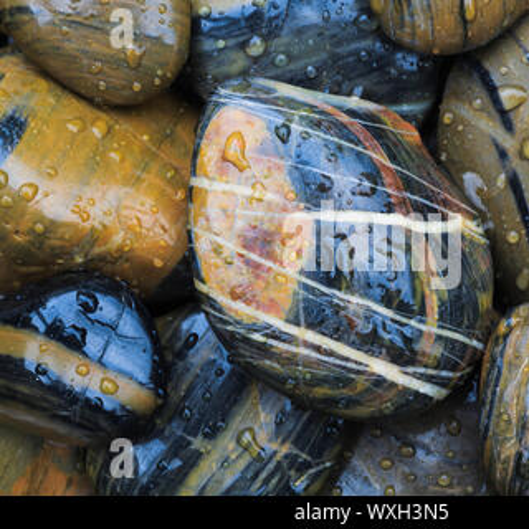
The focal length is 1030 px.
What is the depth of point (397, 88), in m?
0.149
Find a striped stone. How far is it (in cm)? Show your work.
Position in the image: (309, 215)
Edges: (223, 90), (435, 400)
Size in the image = sqrt((435 - 223)^2 + (400 - 90)^2) = 376 px
True size: about 4.8 cm
Depth = focal length * true size / size in the image = 1030 * 4.8 / 376 = 13.1 cm
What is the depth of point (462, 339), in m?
0.137
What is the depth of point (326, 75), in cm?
14.5
